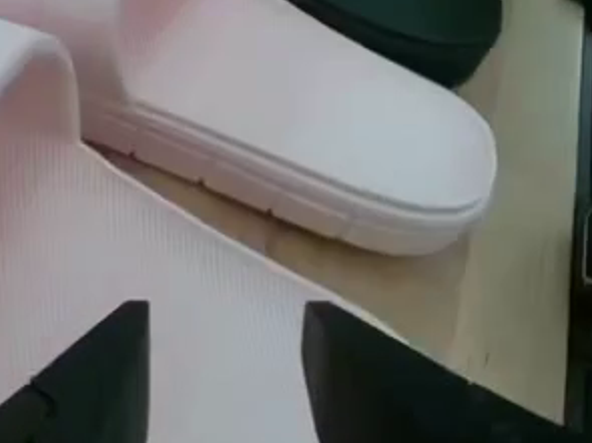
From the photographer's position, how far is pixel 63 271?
162 mm

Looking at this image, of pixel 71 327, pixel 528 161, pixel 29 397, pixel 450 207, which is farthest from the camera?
pixel 528 161

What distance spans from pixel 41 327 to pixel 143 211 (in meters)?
0.04

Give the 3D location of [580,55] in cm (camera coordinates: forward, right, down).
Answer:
(38.6, 15.1, -9.1)

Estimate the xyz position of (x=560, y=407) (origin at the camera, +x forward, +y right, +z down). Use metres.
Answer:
(0.240, 0.088, 0.064)

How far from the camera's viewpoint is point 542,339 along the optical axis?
0.837 feet

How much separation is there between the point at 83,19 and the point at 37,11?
14 mm

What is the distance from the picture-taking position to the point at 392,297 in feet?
0.77

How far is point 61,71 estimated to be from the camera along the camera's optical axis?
0.16 metres

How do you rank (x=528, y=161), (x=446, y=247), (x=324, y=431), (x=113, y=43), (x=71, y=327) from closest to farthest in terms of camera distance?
(x=324, y=431)
(x=71, y=327)
(x=113, y=43)
(x=446, y=247)
(x=528, y=161)

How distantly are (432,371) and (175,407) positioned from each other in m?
0.09

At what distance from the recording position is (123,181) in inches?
7.03

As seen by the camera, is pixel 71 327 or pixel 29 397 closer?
pixel 29 397

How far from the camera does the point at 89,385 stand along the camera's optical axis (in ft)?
0.23

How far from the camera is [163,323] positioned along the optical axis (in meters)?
0.17

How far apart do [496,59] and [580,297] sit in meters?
0.14

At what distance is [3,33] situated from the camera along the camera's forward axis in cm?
14.1

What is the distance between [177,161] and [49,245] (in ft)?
0.20

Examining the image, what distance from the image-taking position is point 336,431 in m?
0.09

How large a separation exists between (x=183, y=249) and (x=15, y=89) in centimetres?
6.3

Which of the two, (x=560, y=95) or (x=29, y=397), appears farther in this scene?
(x=560, y=95)

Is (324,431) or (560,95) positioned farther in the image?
(560,95)

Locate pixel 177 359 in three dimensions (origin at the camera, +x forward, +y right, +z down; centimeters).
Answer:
(16.2, -3.0, 3.5)
